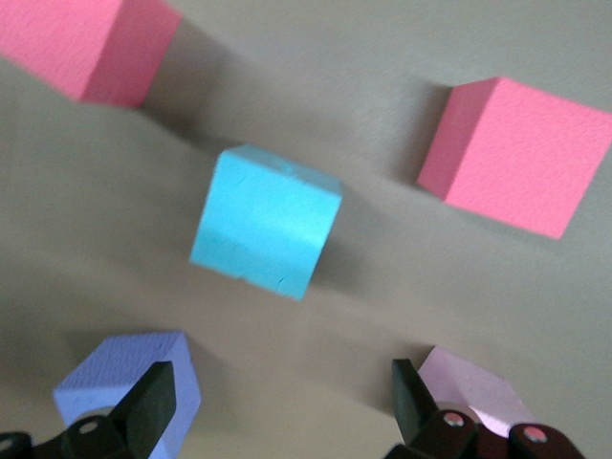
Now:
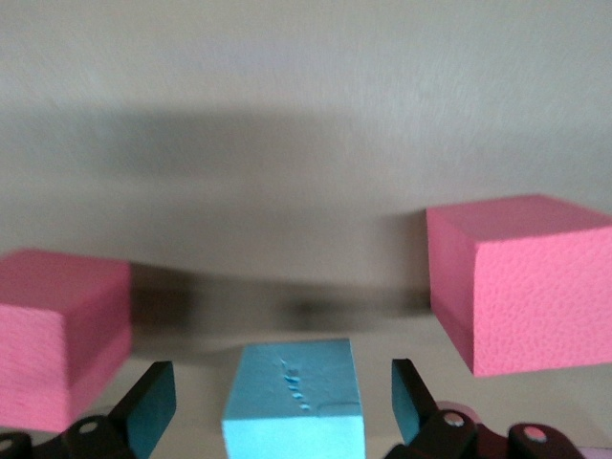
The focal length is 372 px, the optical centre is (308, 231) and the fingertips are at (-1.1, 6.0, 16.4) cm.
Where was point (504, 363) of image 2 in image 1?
[473, 198]
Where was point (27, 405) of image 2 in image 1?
[58, 60]
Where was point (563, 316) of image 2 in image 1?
[535, 177]
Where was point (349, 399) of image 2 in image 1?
[332, 188]
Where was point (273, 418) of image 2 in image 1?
[265, 167]
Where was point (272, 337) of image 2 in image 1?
[275, 144]
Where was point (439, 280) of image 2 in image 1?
[439, 146]
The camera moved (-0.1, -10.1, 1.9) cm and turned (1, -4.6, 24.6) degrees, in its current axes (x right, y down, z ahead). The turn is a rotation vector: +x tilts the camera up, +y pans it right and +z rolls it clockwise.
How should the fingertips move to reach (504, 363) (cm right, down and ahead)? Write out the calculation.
In image 1: (473, 198)
Lens distortion: small
With the camera's turn undone = (473, 198) rotated by (-1, 4.6, -24.6) degrees = (480, 129)
Parallax in y = 129 - 363 = -234 px
Pixels from centre = 129 - 231 = -102 px
Depth = (focal length * move down - pixels from centre * move ahead) / parallax = (372 * (-10.1) - (-102) * 1.9) / (-234) = (-3757.2 - (-193.8)) / (-234) = -3563.4 / (-234) = 15.2 cm
Right of the camera ~ 8.1 cm
Down from the camera ~ 5.5 cm
From the fingertips = (right, down, depth) - fingertips = (8.1, 5.5, 15.2) - (-1.1, 6.0, 16.4) = (9.2, -0.5, -1.2) cm
Between the fingers? no
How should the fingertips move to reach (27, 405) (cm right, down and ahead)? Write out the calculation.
In image 1: (58, 60)
Lens distortion: small
With the camera's turn undone = (58, 60) rotated by (-1, 4.6, -24.6) degrees = (56, 183)
Parallax in y = 183 - 405 = -222 px
Pixels from centre = 183 - 231 = -48 px
Depth = (focal length * move down - pixels from centre * move ahead) / parallax = (372 * (-10.1) - (-48) * 1.9) / (-222) = (-3757.2 - (-91.2)) / (-222) = -3666 / (-222) = 16.5 cm
Right of the camera ~ -12.6 cm
Down from the camera ~ 7.9 cm
From the fingertips = (right, down, depth) - fingertips = (-12.6, 7.9, 16.5) - (-1.1, 6.0, 16.4) = (-11.5, 1.9, 0.1) cm
Between the fingers? no
